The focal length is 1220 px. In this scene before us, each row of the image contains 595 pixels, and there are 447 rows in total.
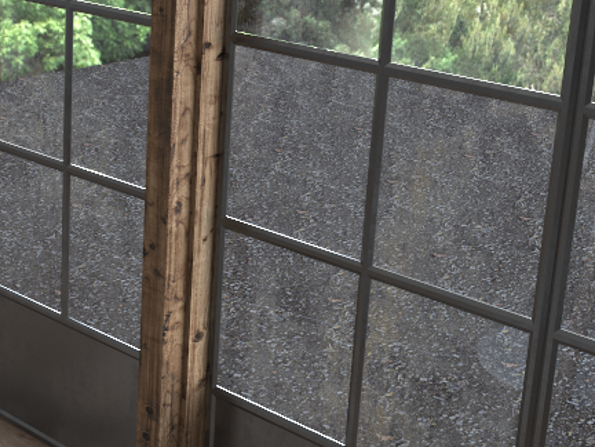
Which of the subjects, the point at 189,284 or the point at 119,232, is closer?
the point at 189,284

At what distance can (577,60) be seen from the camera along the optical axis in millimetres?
2205

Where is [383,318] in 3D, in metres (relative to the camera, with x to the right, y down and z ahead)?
(0.18, 0.20, 2.60)

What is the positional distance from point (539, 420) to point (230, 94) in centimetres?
95

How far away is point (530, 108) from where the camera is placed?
2.29 meters

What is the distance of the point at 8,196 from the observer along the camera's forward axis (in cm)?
333

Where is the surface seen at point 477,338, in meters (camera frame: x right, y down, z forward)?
(0.35, 0.22, 2.47)

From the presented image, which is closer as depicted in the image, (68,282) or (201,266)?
(201,266)

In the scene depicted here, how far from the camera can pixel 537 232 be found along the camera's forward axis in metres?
2.34

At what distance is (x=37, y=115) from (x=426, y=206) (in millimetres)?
1204

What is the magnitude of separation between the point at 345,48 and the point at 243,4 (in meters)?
0.29

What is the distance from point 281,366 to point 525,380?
0.62m

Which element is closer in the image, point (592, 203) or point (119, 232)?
point (592, 203)

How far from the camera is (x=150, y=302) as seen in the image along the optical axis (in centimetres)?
283

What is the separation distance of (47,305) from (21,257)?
0.16m

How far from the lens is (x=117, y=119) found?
299 cm

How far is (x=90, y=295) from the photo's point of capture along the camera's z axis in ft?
10.5

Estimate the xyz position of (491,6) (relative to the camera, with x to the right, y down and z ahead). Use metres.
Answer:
(0.35, -0.40, 2.29)

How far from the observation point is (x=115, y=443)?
3262mm

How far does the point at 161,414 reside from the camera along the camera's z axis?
9.51 feet

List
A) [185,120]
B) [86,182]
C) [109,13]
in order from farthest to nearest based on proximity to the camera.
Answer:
[86,182] > [109,13] > [185,120]

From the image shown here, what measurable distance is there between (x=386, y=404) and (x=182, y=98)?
31.1 inches

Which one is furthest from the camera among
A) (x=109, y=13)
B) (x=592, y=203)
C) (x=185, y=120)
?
(x=109, y=13)
